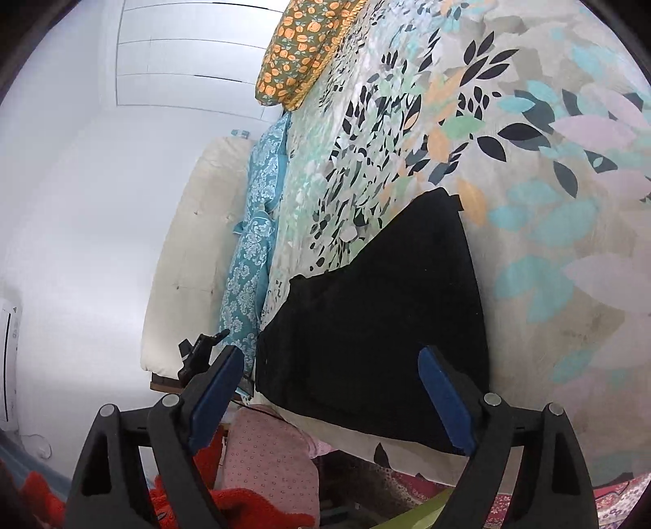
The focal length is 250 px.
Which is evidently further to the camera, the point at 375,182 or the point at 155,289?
the point at 155,289

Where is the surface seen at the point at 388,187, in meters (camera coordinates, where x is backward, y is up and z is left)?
(-0.277, 0.110, -0.070)

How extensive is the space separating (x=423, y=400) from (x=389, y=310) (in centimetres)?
8.1

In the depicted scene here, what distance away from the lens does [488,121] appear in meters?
0.138

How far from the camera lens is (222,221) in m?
1.270

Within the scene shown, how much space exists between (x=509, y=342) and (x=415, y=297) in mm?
82

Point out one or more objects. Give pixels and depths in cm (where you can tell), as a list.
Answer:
- leaf-print sheet (549, 171)
- black pants (379, 318): 21.8 cm

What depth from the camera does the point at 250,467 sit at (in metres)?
0.344

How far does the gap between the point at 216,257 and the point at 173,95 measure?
203.7cm

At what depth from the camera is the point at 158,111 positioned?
5.348 feet

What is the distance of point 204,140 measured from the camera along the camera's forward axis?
5.765 feet

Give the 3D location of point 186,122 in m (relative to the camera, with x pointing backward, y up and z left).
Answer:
(-1.735, 1.489, 1.355)

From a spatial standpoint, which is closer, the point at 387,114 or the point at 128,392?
the point at 387,114

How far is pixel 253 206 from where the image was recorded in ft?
3.855

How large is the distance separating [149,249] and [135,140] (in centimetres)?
119.8

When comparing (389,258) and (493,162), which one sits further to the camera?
(389,258)

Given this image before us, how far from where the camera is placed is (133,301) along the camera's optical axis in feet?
3.604

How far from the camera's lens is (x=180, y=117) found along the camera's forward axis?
1721mm
